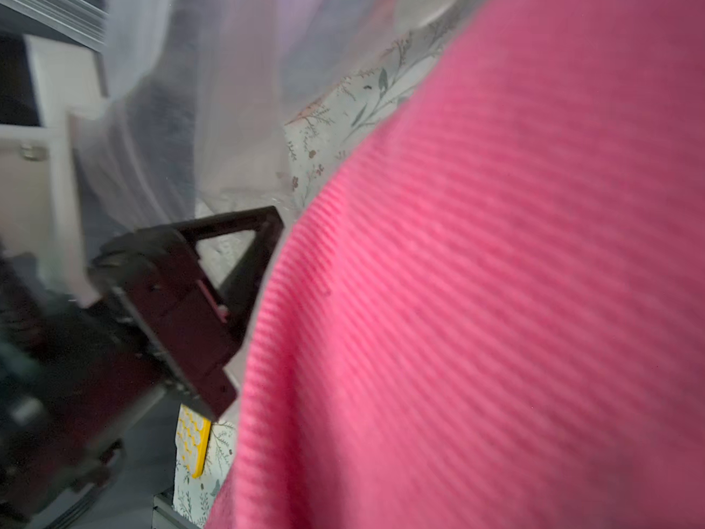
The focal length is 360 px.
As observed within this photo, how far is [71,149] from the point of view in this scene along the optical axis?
0.125 meters

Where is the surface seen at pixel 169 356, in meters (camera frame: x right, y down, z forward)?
(-0.063, 0.030, 0.123)

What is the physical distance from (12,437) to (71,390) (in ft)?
0.059

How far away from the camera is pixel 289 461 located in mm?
65

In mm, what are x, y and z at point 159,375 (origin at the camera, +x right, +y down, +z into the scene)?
(-74, 39, 136)

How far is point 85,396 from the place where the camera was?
0.391 feet

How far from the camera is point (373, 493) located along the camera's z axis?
0.063 meters

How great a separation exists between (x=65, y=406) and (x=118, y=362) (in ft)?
0.061

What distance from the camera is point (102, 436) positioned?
0.405 ft

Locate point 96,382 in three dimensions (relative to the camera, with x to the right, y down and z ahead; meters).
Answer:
(-0.088, 0.038, 0.122)

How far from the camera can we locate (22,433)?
108 mm

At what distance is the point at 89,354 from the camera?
123 mm

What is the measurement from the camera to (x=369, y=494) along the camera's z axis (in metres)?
0.063

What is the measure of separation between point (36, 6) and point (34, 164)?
0.689 metres

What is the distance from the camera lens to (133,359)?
130 millimetres
